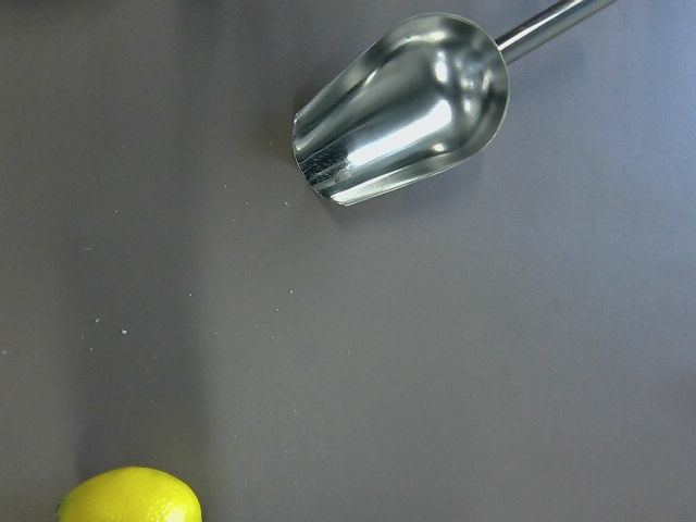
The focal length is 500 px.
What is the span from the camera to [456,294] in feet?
1.219

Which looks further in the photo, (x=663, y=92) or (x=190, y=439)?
(x=663, y=92)

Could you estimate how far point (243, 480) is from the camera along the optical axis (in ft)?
1.185

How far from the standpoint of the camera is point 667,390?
0.395 meters

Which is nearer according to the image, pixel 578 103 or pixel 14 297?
pixel 14 297

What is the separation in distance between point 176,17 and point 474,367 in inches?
12.75

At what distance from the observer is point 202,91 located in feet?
1.126

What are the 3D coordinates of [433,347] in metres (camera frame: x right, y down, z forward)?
(0.062, 0.065, 0.372)

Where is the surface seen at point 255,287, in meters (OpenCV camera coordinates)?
(-0.067, 0.020, 0.355)

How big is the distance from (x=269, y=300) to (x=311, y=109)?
135 millimetres

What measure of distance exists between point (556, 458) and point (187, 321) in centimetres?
29.6

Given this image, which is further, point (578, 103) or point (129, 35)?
point (578, 103)

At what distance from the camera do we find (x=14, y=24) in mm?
327

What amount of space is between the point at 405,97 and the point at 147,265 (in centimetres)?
20.9

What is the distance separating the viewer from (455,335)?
14.69 inches

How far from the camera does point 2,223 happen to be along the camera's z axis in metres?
0.333

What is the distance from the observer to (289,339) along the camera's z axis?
1.179ft

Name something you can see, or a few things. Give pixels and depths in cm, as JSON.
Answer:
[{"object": "metal scoop", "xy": [402, 102], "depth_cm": 33.4}]
